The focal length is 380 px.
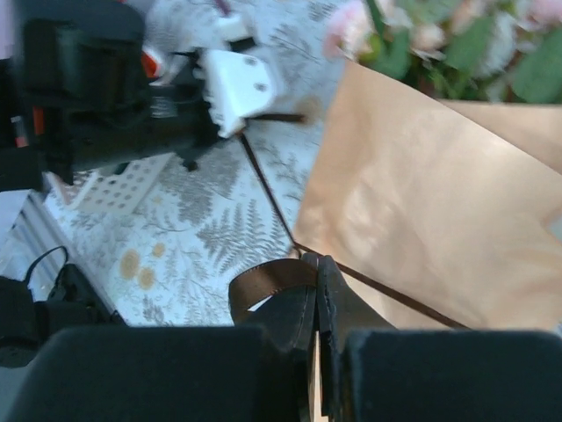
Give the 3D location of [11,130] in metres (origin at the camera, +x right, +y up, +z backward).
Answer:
(-0.168, 0.050, -0.256)

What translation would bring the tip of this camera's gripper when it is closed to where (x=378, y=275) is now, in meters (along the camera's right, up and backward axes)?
(0.059, -0.029, -0.133)

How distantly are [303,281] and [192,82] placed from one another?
255mm

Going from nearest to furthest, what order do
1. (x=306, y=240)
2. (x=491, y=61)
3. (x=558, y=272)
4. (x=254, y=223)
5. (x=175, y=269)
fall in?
1. (x=558, y=272)
2. (x=491, y=61)
3. (x=306, y=240)
4. (x=254, y=223)
5. (x=175, y=269)

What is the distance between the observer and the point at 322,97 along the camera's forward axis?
0.401 m

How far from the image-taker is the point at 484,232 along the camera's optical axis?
9.27 inches

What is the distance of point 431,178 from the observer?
25.4 centimetres

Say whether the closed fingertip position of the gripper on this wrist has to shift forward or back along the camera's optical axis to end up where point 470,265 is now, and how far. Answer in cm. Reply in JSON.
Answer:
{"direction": "forward", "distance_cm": 9.6}

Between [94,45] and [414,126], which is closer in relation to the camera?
[94,45]

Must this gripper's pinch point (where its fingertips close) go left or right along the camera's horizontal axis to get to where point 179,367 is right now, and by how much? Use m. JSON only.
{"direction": "left", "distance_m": 0.023}

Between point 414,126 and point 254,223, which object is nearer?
point 414,126

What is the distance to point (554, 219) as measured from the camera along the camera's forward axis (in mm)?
210

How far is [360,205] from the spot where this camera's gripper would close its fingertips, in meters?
0.147

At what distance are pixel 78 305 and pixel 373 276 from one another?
40.5 centimetres

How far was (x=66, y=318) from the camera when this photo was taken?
48.3 centimetres

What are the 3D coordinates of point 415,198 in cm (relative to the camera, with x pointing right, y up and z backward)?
(9.5, 0.9, -26.1)

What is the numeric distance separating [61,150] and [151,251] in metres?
0.243

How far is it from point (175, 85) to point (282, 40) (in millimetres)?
185

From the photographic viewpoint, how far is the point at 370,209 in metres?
0.281

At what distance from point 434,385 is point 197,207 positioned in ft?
1.490

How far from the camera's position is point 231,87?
0.924ft

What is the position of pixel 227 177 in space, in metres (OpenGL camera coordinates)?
(-0.060, 0.039, -0.451)

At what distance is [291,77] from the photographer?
430 mm

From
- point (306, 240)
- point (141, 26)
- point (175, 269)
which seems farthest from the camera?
point (175, 269)

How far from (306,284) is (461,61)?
9.26 inches

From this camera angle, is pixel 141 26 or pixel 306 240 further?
pixel 306 240

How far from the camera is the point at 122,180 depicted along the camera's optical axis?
0.484 metres
